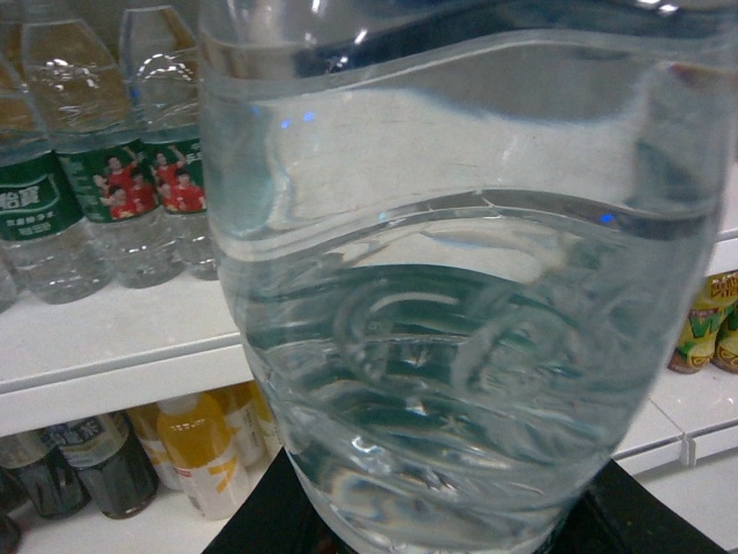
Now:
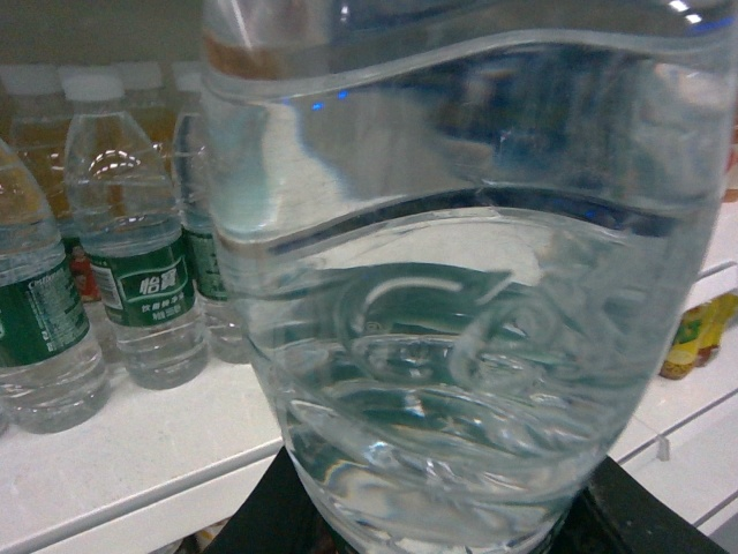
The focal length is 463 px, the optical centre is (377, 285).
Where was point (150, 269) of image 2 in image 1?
[7, 184]
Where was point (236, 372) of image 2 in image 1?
[125, 294]
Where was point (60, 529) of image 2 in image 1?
out of view
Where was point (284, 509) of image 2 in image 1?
on the gripper
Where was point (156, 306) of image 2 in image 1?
[22, 221]
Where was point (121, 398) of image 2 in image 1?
[21, 307]
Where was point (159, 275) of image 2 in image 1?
[18, 191]
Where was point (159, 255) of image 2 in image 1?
[15, 171]
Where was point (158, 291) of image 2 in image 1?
[21, 206]
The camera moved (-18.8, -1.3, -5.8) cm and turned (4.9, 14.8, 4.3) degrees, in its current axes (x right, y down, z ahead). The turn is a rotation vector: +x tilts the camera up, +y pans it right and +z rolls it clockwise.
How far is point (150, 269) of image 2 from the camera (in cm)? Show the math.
In image 1: (7, 184)
Lens distortion: small
Without the rotation = (7, 184) rotated by (-4.9, -14.8, -4.3) degrees = (-246, 242)
Shift in x = -246 - 150 = -396 px
Pixels from centre = -246 - 377 = -623 px
Depth = (focal length × move right - pixels from centre × move ahead) / shift = (463 × (-18.8) - (-623) × (-5.8)) / (-396) = (-8704.4 - 3613.4) / (-396) = -12317.8 / (-396) = 31.1 cm
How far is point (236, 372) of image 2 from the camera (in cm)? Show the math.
In image 1: (125, 294)
Lens distortion: small
Without the rotation = (125, 294) rotated by (-4.9, -14.8, -4.3) degrees = (-60, 368)
Shift in x = -60 - 236 = -296 px
Pixels from centre = -60 - 377 = -437 px
Depth = (focal length × move right - pixels from centre × move ahead) / shift = (463 × (-18.8) - (-437) × (-5.8)) / (-296) = (-8704.4 - 2534.6) / (-296) = -11239 / (-296) = 38.0 cm
